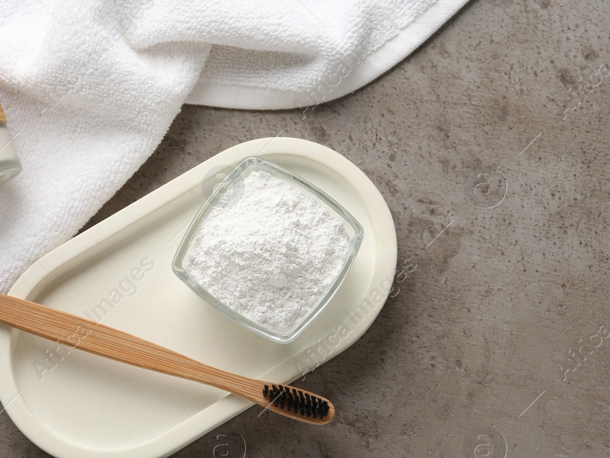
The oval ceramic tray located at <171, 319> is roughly 113 mm across.
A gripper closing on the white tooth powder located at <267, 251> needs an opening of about 66 mm.
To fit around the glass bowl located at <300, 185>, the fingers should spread 84 mm.
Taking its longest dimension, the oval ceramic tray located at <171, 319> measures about 207 mm.
